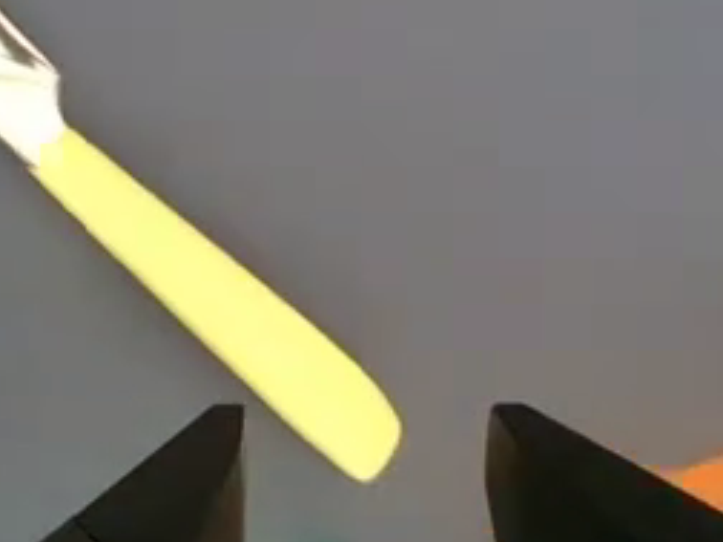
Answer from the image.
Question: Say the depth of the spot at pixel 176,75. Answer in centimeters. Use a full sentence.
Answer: The depth of the spot at pixel 176,75 is 16.7 centimetres.

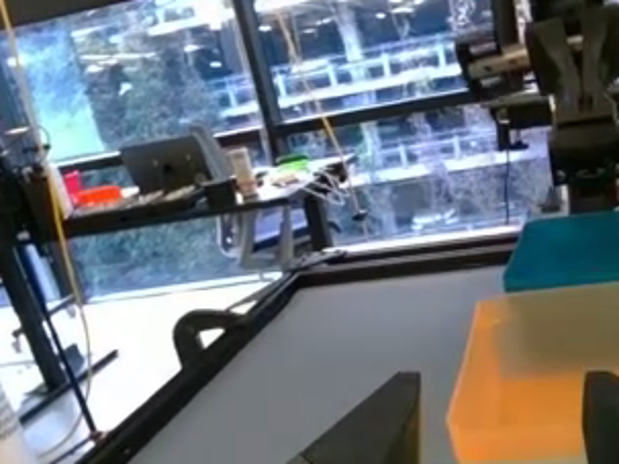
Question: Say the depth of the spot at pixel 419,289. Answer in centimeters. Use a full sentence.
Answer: The depth of the spot at pixel 419,289 is 71.9 centimetres.

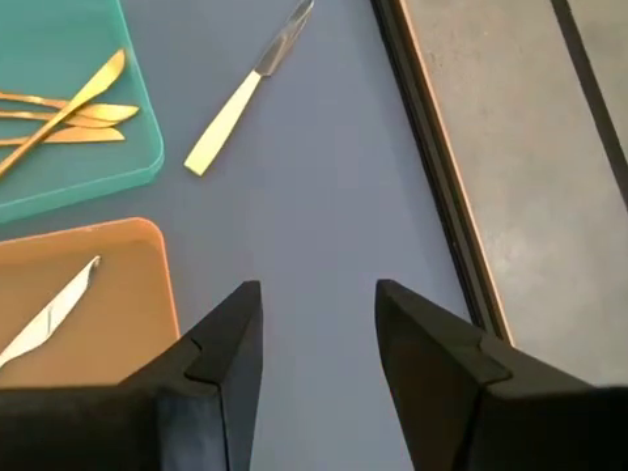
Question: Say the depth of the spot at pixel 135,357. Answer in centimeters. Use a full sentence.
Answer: The depth of the spot at pixel 135,357 is 34.5 centimetres.

